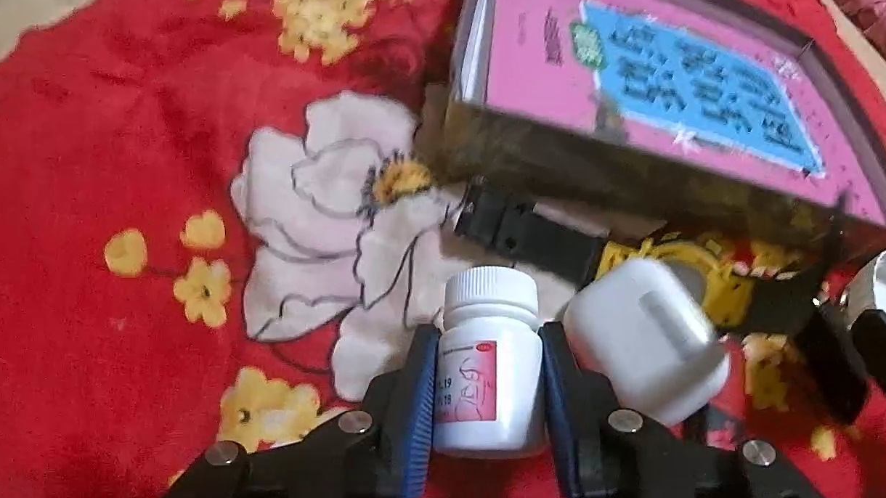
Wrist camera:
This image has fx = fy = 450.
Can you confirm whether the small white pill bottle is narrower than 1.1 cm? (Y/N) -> N
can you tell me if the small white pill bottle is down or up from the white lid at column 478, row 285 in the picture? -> down
